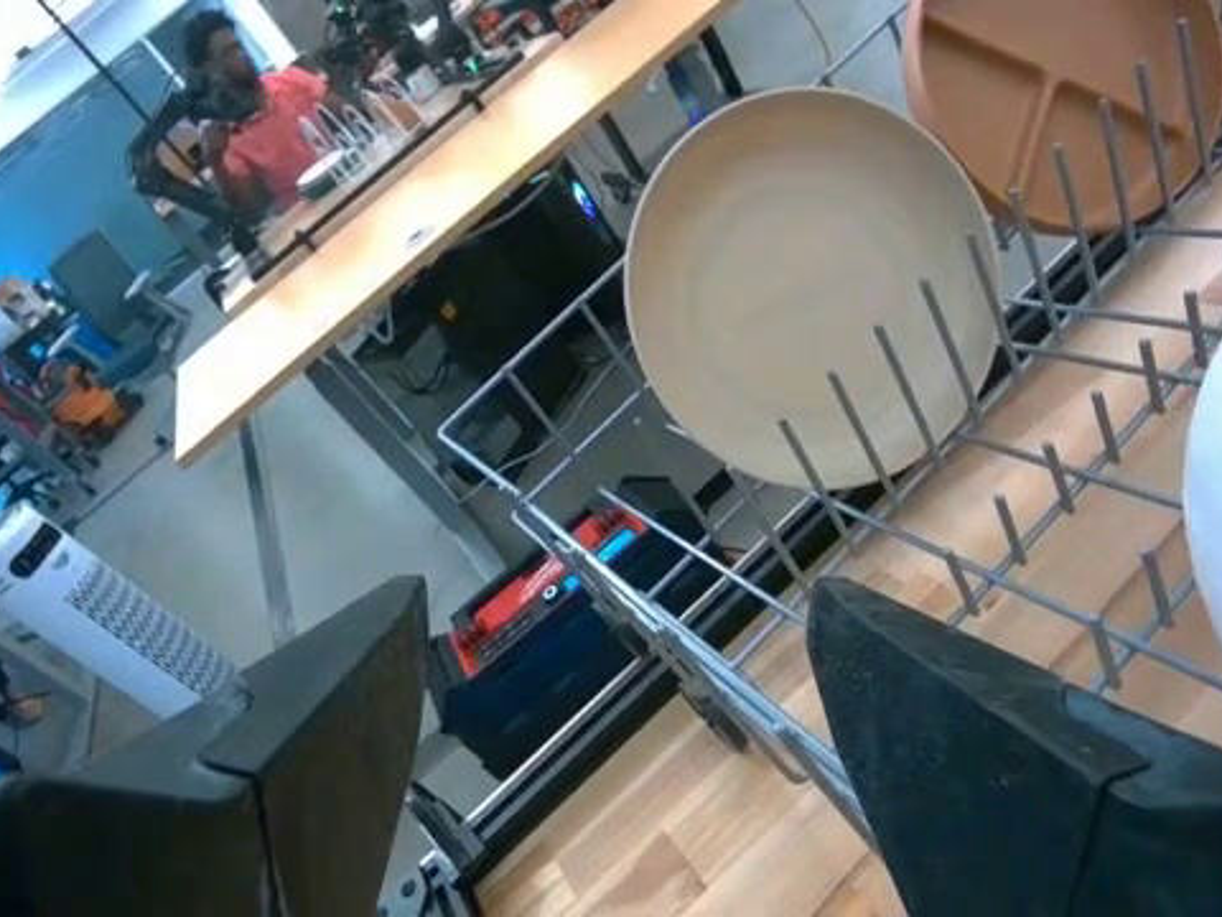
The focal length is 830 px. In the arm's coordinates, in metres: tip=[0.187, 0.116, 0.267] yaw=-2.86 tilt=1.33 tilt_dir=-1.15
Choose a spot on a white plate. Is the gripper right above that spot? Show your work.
White plate: pixel (808, 205)
Spot straight below the gripper: below the picture
Error right in the picture ≈ 0.074 m
Error up in the picture ≈ 0.328 m
Picture right, in the arm's axes = (cos(yaw), sin(yaw)) = (cos(-2.86), sin(-2.86)) = (-0.961, -0.278)
Picture up, in the arm's axes = (-sin(yaw), cos(yaw)) = (0.278, -0.961)
Move = error right * picture right + error up * picture up = 0.074 * (-0.961, -0.278) + 0.328 * (0.278, -0.961) = (0.020, -0.336) m
New position = tip + move = (0.187, 0.116) + (0.020, -0.336) = (0.207, -0.220) m
Distance to move = sqrt(0.020^2 + (-0.336)^2) = 0.337 m
Lined up (within 0.02 m)? 0.337 >= 0.02, so no
